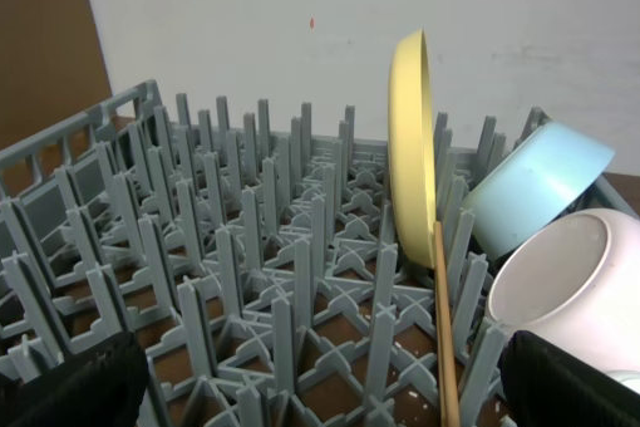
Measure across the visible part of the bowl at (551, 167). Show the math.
Actual size ≈ 10.3 cm
Opposite edges: (476, 239), (586, 136)
Size in pixels = √((586 - 476)² + (239 - 136)²) = 151 px
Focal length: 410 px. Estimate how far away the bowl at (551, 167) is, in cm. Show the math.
Depth = focal length · actual size / size in pixels = 410 · 10.3 / 151 = 28.0 cm
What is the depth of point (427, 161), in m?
0.25
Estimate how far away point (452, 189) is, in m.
0.35
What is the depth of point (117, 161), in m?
0.47
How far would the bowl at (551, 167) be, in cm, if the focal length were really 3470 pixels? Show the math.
Depth = focal length · actual size / size in pixels = 3470 · 10.3 / 151 = 236.7 cm
